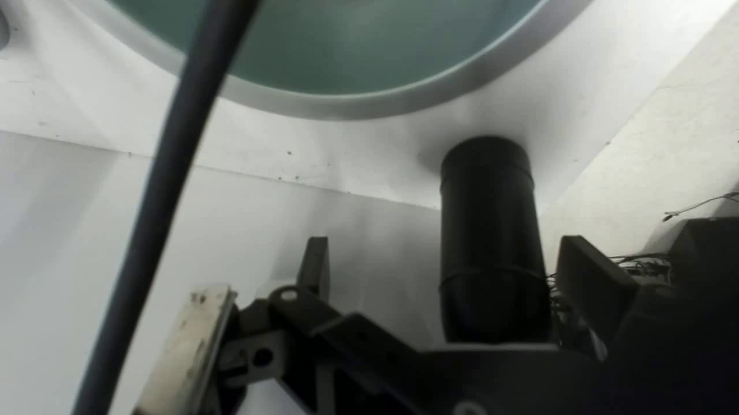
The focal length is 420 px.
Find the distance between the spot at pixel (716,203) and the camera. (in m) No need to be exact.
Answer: 1.52 m
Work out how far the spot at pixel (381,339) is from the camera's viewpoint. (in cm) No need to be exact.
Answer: 9 cm
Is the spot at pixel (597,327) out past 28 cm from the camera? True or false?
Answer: false
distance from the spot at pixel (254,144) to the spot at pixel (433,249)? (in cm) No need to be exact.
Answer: 8 cm
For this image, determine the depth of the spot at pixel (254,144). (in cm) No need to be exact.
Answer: 17 cm
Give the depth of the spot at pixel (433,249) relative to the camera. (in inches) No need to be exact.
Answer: 7 in
